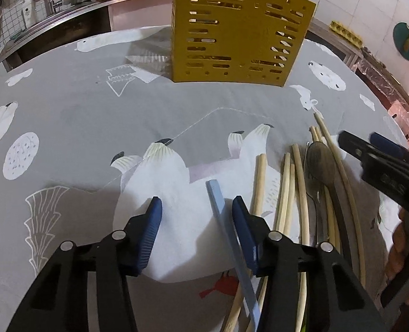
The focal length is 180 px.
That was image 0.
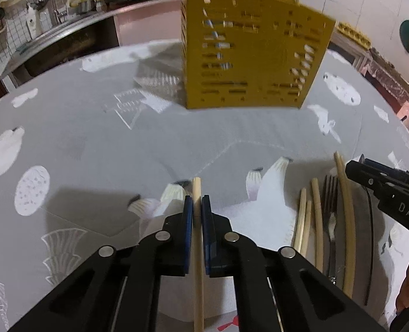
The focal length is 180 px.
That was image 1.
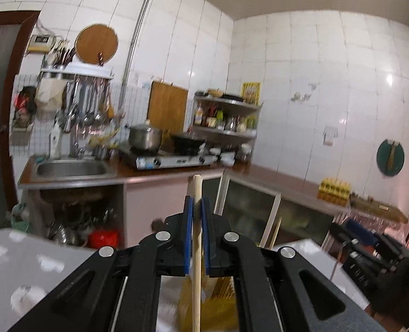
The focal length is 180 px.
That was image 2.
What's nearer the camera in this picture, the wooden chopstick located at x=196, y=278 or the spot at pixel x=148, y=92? the wooden chopstick located at x=196, y=278
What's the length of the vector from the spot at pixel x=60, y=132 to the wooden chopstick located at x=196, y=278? 1.367m
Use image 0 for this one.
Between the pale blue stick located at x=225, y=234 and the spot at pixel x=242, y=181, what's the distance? 0.043m
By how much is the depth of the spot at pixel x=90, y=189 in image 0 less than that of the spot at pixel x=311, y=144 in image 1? 0.058m
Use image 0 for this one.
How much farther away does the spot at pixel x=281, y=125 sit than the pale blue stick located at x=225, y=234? 0.058m
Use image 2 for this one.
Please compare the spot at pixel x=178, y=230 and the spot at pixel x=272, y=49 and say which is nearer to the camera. the spot at pixel x=178, y=230
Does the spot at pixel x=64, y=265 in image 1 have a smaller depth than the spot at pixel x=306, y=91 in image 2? yes
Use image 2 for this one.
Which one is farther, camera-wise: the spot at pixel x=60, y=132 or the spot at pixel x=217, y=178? the spot at pixel x=217, y=178
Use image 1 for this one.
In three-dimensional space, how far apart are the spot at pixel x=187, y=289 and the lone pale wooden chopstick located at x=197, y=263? 0.022m
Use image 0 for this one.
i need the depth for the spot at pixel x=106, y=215 0.111m
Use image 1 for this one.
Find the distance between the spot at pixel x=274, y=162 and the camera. 0.161m
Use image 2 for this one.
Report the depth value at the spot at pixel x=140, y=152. 1.211m
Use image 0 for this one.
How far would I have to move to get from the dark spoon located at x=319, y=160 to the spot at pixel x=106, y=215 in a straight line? 0.180m
